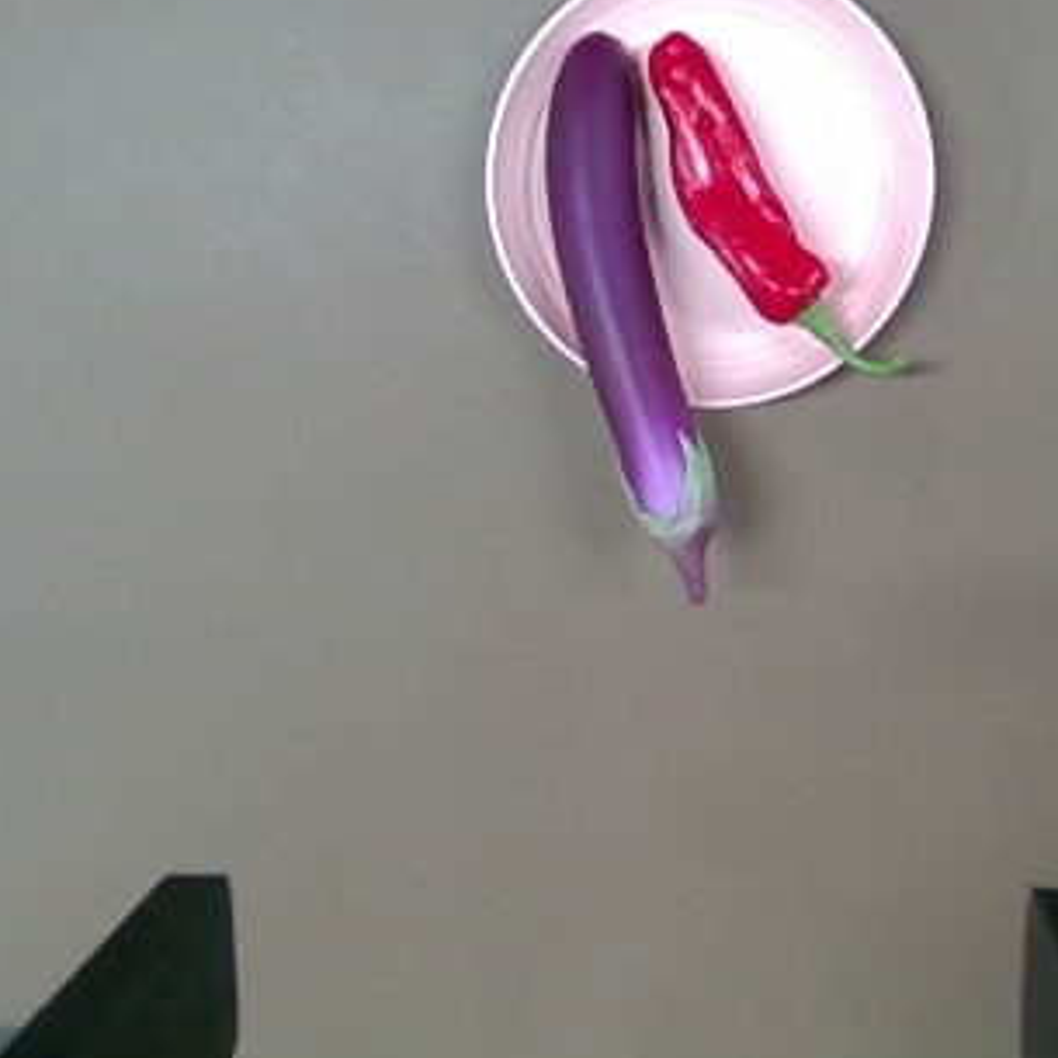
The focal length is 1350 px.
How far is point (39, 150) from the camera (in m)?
0.635
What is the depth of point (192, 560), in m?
0.664
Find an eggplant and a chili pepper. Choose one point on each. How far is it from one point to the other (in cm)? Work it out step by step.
Eggplant: at (591, 147), depth ≈ 57.0 cm
Chili pepper: at (723, 185), depth ≈ 58.1 cm
Gap in the image plane ≈ 5.8 cm
Depth gap = 58.1 - 57.0 = 1.1 cm
Straight-line distance = √(gap in the image plane² + depth gap²) = √(5.8² + 1.1²) = 5.9 cm
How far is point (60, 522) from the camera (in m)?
0.665
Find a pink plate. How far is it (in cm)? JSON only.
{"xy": [823, 88], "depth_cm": 59.9}
